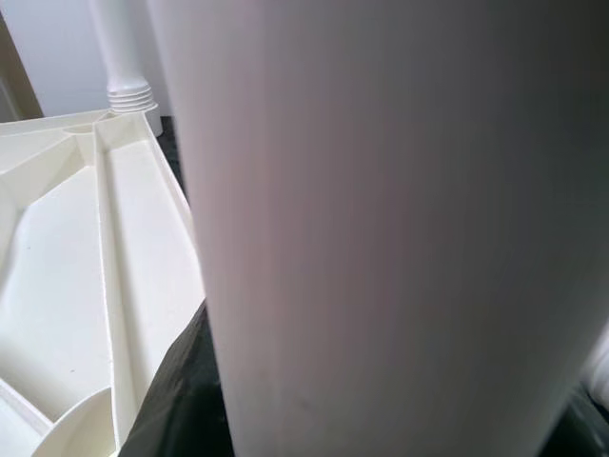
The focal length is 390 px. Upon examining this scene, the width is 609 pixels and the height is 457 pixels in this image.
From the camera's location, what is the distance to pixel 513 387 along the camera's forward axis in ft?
0.206

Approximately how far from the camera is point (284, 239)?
0.059 metres

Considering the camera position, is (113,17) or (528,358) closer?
(528,358)

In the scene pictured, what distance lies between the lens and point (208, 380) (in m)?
0.064

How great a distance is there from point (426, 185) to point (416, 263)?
1.1 centimetres

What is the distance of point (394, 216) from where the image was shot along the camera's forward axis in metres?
0.053

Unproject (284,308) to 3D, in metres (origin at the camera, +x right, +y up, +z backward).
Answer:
(-0.003, -0.014, -0.062)

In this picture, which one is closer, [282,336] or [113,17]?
[282,336]

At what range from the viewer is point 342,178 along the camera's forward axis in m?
0.053

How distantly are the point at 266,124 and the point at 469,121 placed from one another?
26mm

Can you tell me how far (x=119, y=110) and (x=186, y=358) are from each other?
423 mm

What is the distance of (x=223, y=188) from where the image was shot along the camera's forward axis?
2.44 inches

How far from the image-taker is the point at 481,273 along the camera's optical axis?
2.16 inches

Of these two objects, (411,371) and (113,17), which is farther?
(113,17)

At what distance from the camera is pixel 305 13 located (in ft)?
0.154

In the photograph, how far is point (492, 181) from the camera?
0.051m

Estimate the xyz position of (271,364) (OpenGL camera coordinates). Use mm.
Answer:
(-5, -23, -64)

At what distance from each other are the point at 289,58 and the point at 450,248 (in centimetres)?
3.3

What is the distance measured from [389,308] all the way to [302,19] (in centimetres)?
4.1

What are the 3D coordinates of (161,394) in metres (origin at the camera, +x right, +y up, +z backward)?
(-0.023, -0.028, -0.062)
